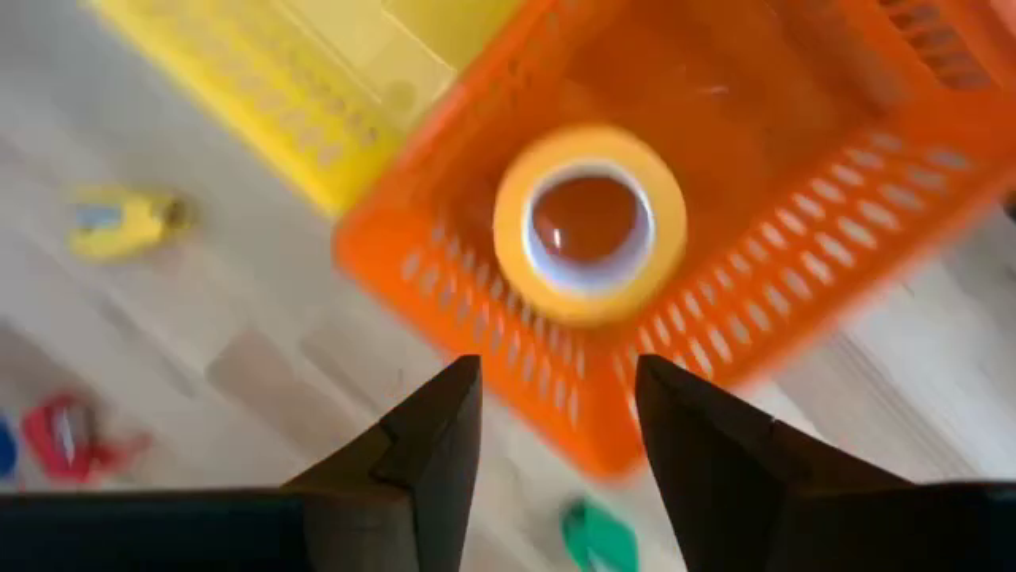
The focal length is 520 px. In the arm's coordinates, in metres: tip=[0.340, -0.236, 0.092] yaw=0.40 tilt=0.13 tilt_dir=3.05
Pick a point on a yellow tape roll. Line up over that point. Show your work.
Yellow tape roll: at (588, 294)
Going straight down, the gripper lands at: (573, 285)
Offset right in the picture ≈ 0.006 m
Offset up in the picture ≈ -0.002 m
Picture right, in the arm's axes = (cos(yaw), sin(yaw)) = (cos(0.40), sin(0.40)) = (0.921, 0.389)
Picture up, in the arm's axes = (-sin(yaw), cos(yaw)) = (-0.389, 0.921)
Move = offset right * picture right + offset up * picture up = 0.006 * (0.921, 0.389) + (-0.002) * (-0.389, 0.921) = (0.006, 0.000) m
New position = tip + move = (0.340, -0.236) + (0.006, 0.000) = (0.346, -0.236) m
Length of the move = sqrt(0.006^2 + 0.000^2) = 0.006 m
Lined up already (within 0.02 m)? 0.006 < 0.02, so yes
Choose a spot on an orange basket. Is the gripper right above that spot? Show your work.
Orange basket: at (819, 108)
Going straight down, the gripper lands at: (573, 285)
Offset right in the picture ≈ 0.077 m
Offset up in the picture ≈ 0.056 m
Picture right, in the arm's axes = (cos(yaw), sin(yaw)) = (cos(0.40), sin(0.40)) = (0.921, 0.389)
Picture up, in the arm's axes = (-sin(yaw), cos(yaw)) = (-0.389, 0.921)
Move = offset right * picture right + offset up * picture up = 0.077 * (0.921, 0.389) + 0.056 * (-0.389, 0.921) = (0.049, 0.082) m
New position = tip + move = (0.340, -0.236) + (0.049, 0.082) = (0.389, -0.154) m
Length of the move = sqrt(0.049^2 + 0.082^2) = 0.096 m
Lined up (within 0.02 m)? 0.096 >= 0.02, so no
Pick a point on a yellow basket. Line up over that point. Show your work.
Yellow basket: at (319, 73)
Going straight down, the gripper lands at: (573, 285)
Offset right in the picture ≈ -0.086 m
Offset up in the picture ≈ 0.068 m
Picture right, in the arm's axes = (cos(yaw), sin(yaw)) = (cos(0.40), sin(0.40)) = (0.921, 0.389)
Picture up, in the arm's axes = (-sin(yaw), cos(yaw)) = (-0.389, 0.921)
Move = offset right * picture right + offset up * picture up = -0.086 * (0.921, 0.389) + 0.068 * (-0.389, 0.921) = (-0.106, 0.029) m
New position = tip + move = (0.340, -0.236) + (-0.106, 0.029) = (0.234, -0.207) m
Length of the move = sqrt((-0.106)^2 + 0.029^2) = 0.110 m
Lined up already (within 0.02 m)? 0.110 >= 0.02, so no
